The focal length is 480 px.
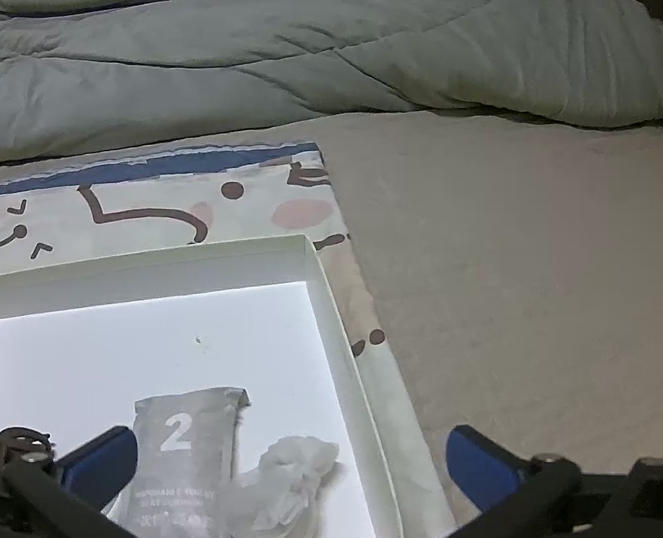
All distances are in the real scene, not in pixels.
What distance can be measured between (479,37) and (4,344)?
82.2 centimetres

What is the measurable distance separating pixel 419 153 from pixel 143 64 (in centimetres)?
43.7

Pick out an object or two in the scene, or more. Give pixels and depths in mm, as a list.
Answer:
- tissue wad [285, 493]: 235 mm
- white box [331, 317]: 345 mm
- grey sachet [182, 463]: 258 mm

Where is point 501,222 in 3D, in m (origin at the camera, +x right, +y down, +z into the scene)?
(0.200, -0.056, 0.540)

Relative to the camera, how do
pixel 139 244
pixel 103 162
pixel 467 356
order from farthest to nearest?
pixel 103 162 → pixel 139 244 → pixel 467 356

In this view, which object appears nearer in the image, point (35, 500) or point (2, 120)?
point (35, 500)

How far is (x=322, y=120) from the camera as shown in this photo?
28.41 inches

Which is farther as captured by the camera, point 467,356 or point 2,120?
point 2,120

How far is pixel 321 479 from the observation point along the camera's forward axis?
285mm

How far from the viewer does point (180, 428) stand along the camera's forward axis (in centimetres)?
27.7

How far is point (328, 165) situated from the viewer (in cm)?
61.4

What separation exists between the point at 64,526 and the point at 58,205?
20.37 inches

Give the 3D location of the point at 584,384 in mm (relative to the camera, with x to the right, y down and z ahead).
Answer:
(220, 94, 364)

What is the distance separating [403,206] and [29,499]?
1.722 ft

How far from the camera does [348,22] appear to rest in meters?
0.70

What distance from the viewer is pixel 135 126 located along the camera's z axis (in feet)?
2.12

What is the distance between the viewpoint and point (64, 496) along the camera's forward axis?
0.06m

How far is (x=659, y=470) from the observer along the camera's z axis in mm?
73
